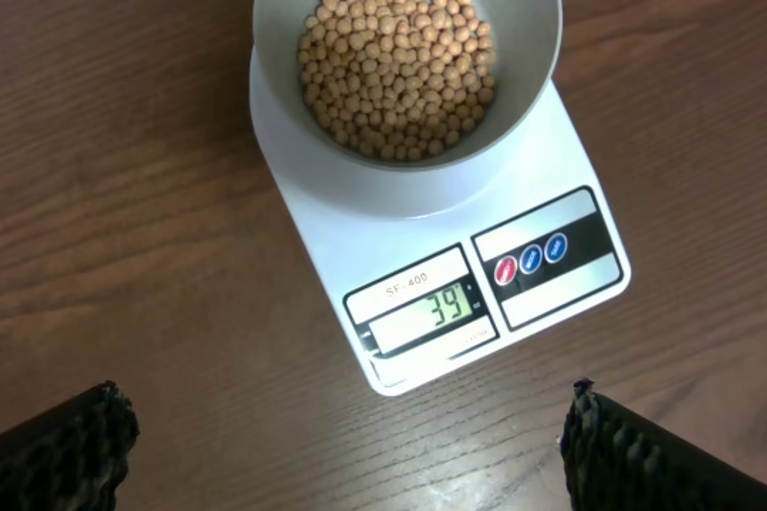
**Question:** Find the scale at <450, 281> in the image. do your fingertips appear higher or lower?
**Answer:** Lower

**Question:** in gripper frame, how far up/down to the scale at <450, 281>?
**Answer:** 4.6 centimetres down

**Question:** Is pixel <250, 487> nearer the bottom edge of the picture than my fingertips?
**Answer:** Yes

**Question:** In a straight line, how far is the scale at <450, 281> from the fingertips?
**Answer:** 15.6 centimetres

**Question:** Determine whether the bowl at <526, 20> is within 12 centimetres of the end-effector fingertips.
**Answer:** No

